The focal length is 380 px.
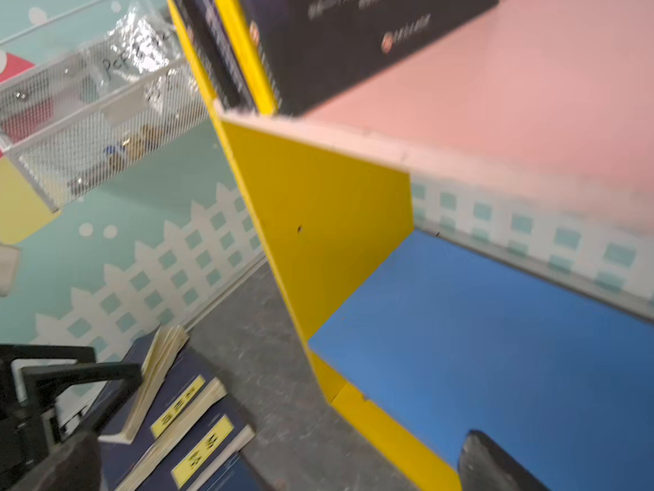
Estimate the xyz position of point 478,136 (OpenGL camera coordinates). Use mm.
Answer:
(54, 37, -144)

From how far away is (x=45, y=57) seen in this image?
44.1 cm

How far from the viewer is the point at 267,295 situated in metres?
0.67

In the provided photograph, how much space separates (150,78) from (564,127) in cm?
40.1

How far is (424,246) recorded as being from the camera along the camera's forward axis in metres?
0.48

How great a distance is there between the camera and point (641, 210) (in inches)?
4.40

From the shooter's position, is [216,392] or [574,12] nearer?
[574,12]

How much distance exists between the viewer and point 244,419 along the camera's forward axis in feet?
1.70

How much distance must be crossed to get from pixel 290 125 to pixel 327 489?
16.09 inches

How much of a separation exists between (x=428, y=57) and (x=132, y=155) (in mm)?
364

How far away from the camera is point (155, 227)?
0.63 meters

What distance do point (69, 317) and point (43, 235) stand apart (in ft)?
0.46

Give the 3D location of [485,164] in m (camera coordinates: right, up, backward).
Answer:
(0.052, 0.026, -0.135)

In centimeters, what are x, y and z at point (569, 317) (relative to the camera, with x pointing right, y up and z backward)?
(22.1, -6.3, -38.2)

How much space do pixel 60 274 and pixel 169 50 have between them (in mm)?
361

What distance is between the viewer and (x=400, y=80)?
196 millimetres

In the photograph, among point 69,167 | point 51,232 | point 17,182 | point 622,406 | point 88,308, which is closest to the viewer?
point 622,406

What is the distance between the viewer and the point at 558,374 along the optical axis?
0.35 metres

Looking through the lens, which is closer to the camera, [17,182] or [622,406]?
[622,406]

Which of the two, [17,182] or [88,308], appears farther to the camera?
[88,308]

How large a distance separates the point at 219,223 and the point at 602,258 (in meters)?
0.62

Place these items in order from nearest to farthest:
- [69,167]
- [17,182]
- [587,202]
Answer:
1. [587,202]
2. [69,167]
3. [17,182]

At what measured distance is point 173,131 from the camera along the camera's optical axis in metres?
0.45
